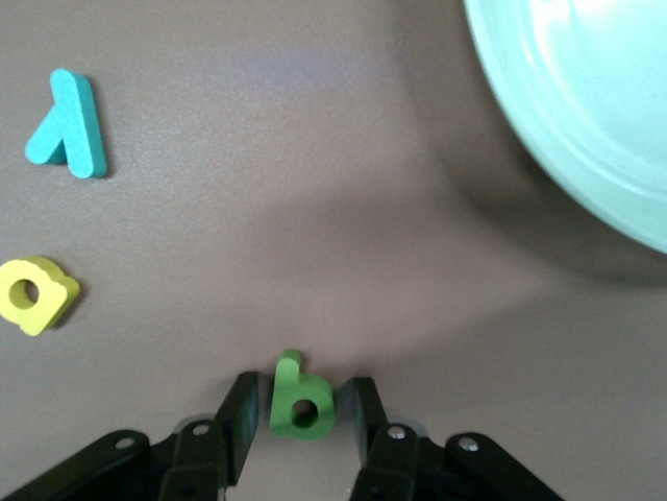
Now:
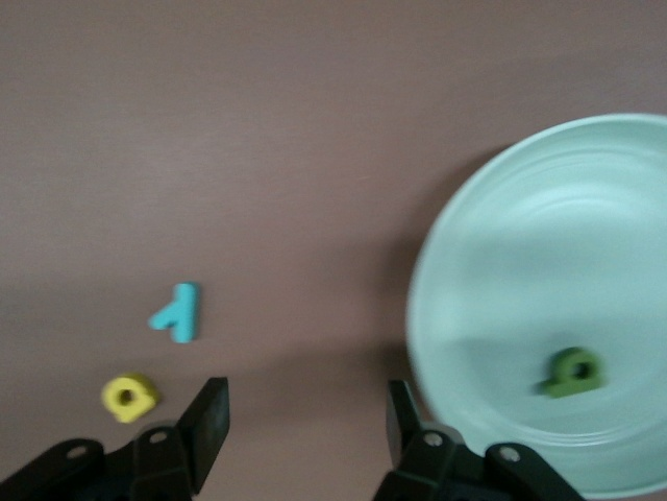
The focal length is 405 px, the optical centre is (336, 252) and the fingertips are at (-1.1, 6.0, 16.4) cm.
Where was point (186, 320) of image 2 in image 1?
[83, 138]
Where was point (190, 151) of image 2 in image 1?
out of view
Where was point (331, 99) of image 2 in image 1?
out of view
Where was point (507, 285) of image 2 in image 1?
out of view
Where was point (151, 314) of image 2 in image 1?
[27, 136]
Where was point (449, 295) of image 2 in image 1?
out of view
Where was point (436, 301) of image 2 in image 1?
out of view
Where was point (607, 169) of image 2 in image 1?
out of view
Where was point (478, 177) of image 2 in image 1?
out of view
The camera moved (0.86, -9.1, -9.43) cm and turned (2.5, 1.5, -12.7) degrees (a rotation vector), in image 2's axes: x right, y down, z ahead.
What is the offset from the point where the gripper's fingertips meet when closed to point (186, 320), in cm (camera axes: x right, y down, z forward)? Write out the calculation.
Same point in image 1: (83, 138)
Lens distortion: small
Corrected for the turn = (83, 138) rotated by (-2.5, -1.5, 12.7) degrees = (101, 101)
Shift in y = 101 - 320 = -219 px
Pixels from centre = 101 - 252 = -151 px
Depth = (focal length * move down - pixels from centre * move ahead) / shift = (405 * (-9.1) - (-151) * (-9.43)) / (-219) = (-3685.5 - 1423.93) / (-219) = -5109.43 / (-219) = 23.3 cm
Right of the camera = (x - centre x) * depth / focal length = (186 - 336) * 23.3 / 405 = -8.6 cm
Down from the camera = (y - centre y) * depth / focal length = (320 - 252) * 23.3 / 405 = 3.9 cm
From the fingertips = (right, down, depth) - fingertips = (-8.6, 3.9, 23.3) - (-1.1, 6.0, 16.4) = (-7.5, -2.1, 6.9) cm
Between the fingers? no
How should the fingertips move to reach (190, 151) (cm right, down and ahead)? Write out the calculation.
Same point in image 1: out of view, so can't triangulate
Depth ~ 22.4 cm
Right of the camera = (x - centre x) * depth / focal length = (190 - 336) * 22.4 / 405 = -8.1 cm
Down from the camera = (y - centre y) * depth / focal length = (151 - 252) * 22.4 / 405 = -5.6 cm
From the fingertips = (right, down, depth) - fingertips = (-8.1, -5.6, 22.4) - (-1.1, 6.0, 16.4) = (-7.0, -11.6, 6.0) cm
Between the fingers? no
